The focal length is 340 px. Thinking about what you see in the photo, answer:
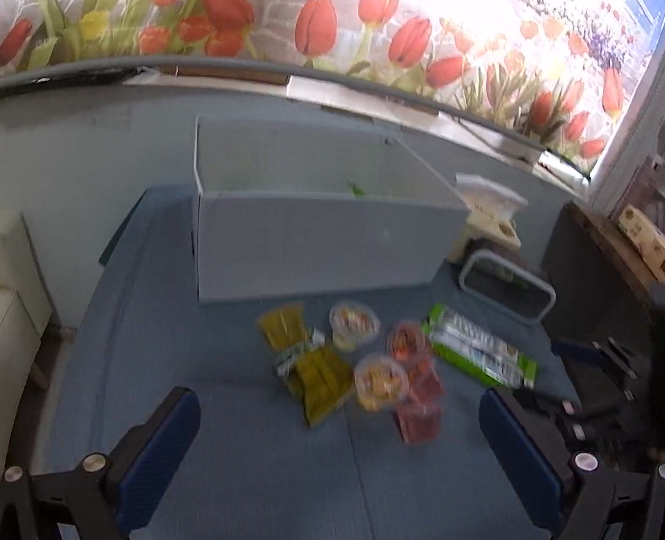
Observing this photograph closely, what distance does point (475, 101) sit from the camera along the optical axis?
524 millimetres

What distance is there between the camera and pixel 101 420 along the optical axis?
0.651 ft

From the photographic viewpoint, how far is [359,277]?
369 millimetres

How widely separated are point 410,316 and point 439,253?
0.084 m

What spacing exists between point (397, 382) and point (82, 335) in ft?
0.943

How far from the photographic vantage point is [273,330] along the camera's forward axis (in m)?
0.289

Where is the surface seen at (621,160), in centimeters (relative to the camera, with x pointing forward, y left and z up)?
(58.7, -71.6, 28.9)

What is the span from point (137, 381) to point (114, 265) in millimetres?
148

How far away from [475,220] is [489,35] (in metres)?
0.335

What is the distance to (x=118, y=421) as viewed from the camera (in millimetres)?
204

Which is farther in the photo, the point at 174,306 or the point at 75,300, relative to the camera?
the point at 75,300

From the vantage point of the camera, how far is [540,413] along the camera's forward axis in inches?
7.62

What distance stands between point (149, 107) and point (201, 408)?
472mm

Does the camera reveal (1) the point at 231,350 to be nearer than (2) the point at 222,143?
Yes

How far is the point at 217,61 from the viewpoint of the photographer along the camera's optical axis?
0.396 metres

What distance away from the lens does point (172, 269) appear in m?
0.335

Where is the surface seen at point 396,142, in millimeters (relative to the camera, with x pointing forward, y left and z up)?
(482, -95, 193)

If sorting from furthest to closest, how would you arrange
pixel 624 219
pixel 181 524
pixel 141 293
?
1. pixel 624 219
2. pixel 141 293
3. pixel 181 524

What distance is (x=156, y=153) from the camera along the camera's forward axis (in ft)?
1.651

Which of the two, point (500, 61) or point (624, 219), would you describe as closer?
point (500, 61)

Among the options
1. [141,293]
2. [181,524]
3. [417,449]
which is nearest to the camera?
[181,524]

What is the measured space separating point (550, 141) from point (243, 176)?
2.129ft

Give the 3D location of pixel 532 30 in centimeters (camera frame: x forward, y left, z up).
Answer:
(41.3, -34.7, 43.6)
